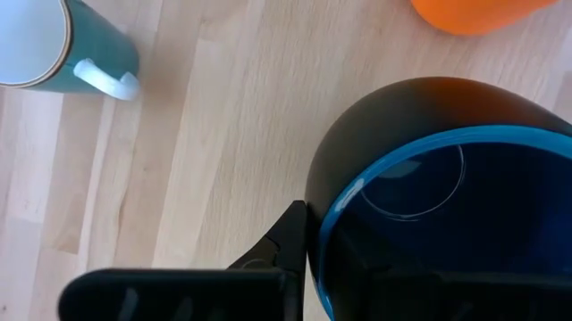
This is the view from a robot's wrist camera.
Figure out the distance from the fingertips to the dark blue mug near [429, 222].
Around 8.2 centimeters.
